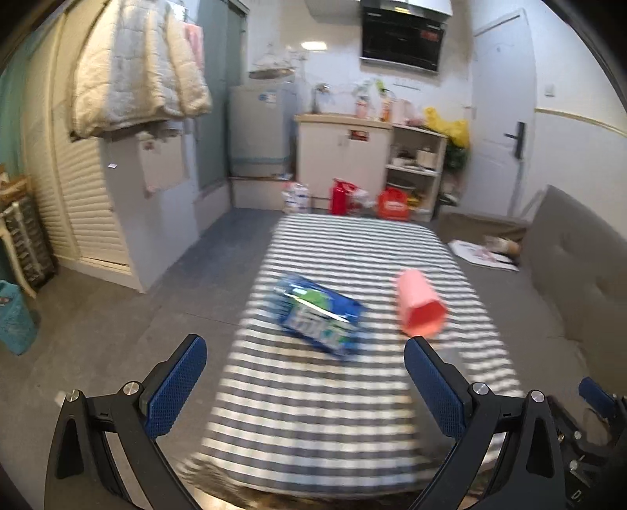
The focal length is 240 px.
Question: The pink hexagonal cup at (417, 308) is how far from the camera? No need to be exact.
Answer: Estimated at 276 mm.

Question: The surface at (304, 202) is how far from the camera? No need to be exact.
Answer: Estimated at 1862 mm.

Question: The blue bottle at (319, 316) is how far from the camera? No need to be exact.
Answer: Estimated at 256 mm.

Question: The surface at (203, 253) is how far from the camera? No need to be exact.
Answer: Estimated at 1431 mm.

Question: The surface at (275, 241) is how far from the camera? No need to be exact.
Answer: Estimated at 504 mm.

